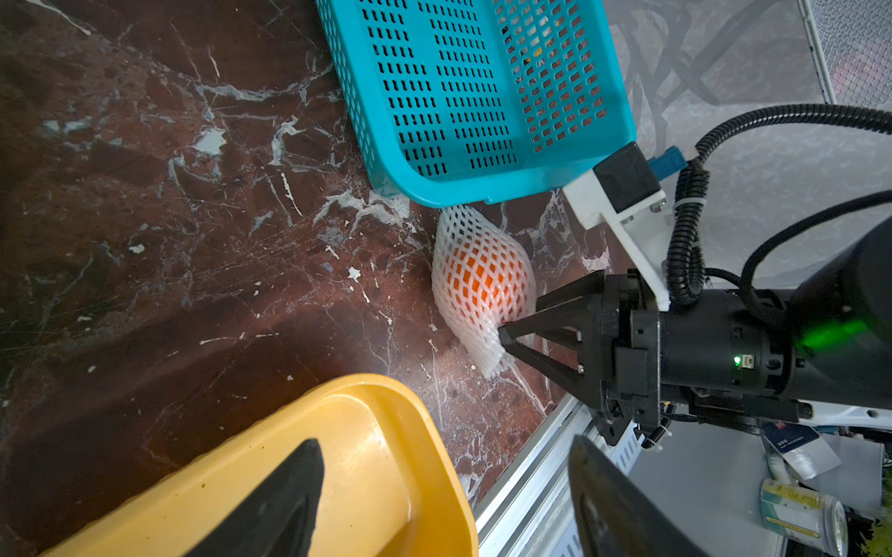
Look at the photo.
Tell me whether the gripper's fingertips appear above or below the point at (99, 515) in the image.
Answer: Above
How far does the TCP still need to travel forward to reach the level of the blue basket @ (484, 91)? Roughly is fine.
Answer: 33 cm
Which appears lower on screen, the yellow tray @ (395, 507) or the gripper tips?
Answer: The yellow tray @ (395, 507)
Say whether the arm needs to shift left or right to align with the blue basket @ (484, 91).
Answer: Right
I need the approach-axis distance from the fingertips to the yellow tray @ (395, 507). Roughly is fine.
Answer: 7 cm
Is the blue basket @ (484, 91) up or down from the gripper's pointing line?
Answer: Up
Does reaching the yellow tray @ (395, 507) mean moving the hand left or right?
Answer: Left
